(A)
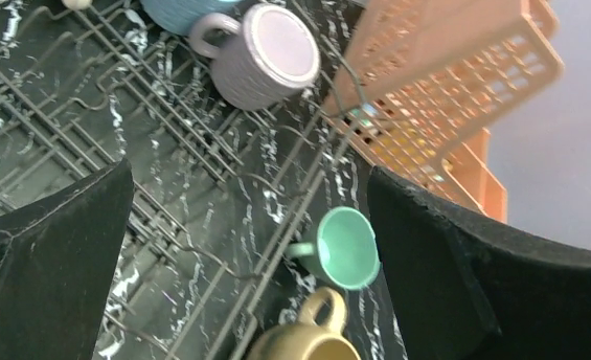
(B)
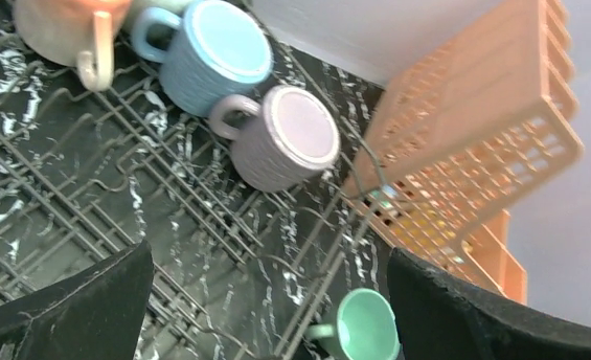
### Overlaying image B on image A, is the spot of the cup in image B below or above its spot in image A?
below

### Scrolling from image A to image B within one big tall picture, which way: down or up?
up

